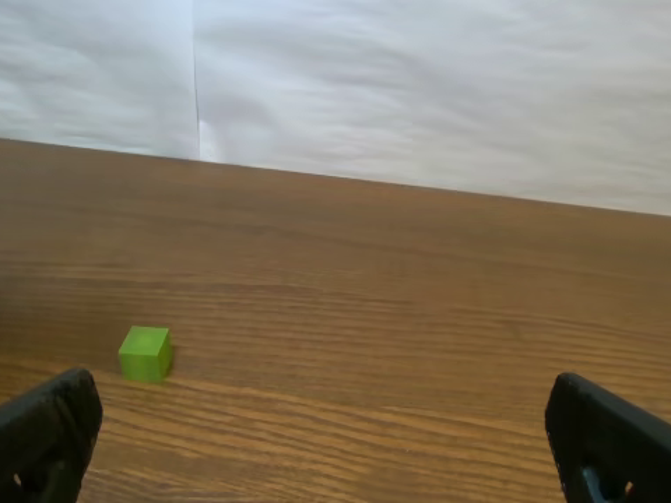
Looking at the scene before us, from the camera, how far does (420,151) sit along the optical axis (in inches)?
23.94

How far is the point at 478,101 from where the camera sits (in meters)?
0.568

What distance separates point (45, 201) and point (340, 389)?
16.09 inches

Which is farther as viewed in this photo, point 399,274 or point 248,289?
point 399,274

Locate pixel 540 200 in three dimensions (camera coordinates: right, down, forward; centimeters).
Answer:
(27.8, -6.9, 63.1)

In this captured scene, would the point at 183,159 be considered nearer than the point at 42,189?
No

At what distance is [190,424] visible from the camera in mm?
285

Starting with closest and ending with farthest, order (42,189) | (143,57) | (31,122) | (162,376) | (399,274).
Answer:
(162,376), (399,274), (42,189), (143,57), (31,122)

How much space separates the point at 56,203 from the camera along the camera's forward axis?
1.655ft

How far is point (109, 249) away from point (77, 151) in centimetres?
27.5

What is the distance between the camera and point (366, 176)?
0.633m

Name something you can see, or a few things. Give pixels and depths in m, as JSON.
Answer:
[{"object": "green cube", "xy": [144, 354], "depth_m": 0.301}]

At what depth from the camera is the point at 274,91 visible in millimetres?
583

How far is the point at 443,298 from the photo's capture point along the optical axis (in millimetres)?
426

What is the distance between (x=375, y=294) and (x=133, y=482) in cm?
24.4

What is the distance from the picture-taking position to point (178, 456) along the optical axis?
10.46 inches

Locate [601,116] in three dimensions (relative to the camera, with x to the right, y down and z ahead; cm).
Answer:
(32.3, -16.4, 56.5)

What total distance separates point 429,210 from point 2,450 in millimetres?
540
